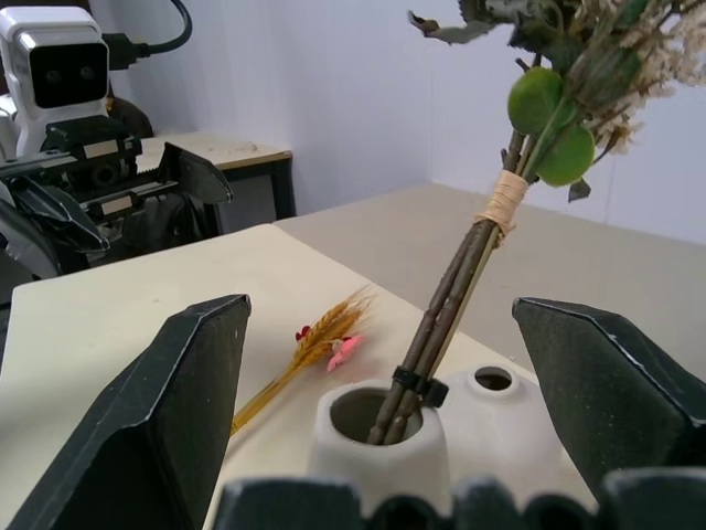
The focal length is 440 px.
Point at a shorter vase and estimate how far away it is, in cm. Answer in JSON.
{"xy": [410, 466], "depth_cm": 12.7}
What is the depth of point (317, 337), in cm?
39.8
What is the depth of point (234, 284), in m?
0.577
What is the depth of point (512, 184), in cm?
14.0
